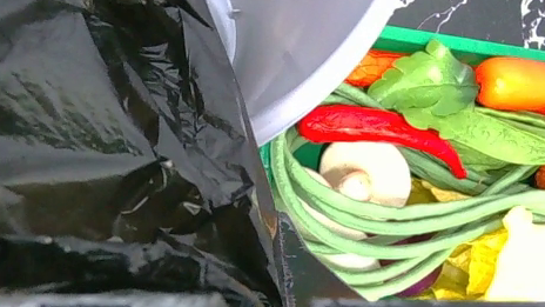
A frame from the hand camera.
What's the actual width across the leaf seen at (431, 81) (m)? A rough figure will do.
0.06 meters
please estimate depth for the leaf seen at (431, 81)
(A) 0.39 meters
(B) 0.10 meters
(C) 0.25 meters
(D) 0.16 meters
(A) 0.39 meters
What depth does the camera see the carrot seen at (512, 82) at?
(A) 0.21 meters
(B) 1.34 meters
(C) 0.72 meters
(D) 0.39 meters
(D) 0.39 meters
